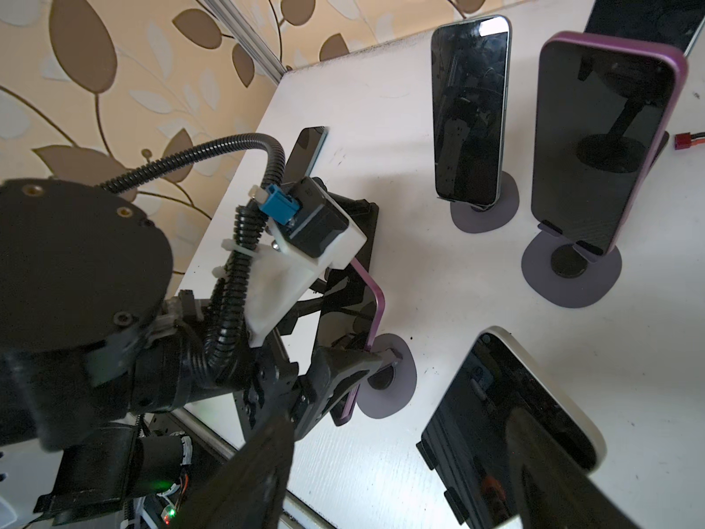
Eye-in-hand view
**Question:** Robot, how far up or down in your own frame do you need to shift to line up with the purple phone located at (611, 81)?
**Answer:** The purple phone located at (611, 81) is 0.095 m up.

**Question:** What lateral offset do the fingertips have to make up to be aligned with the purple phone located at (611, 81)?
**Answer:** I'd say 0.106 m to the right.

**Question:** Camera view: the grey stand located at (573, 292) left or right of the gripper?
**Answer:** Right, as far as I can tell.

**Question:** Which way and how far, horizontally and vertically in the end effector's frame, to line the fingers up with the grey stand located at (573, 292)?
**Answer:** To center the grey stand located at (573, 292) on the tool axis, the gripper moves 0.168 m to the right and 0.068 m down.

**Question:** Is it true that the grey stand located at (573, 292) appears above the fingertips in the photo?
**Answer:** Yes.

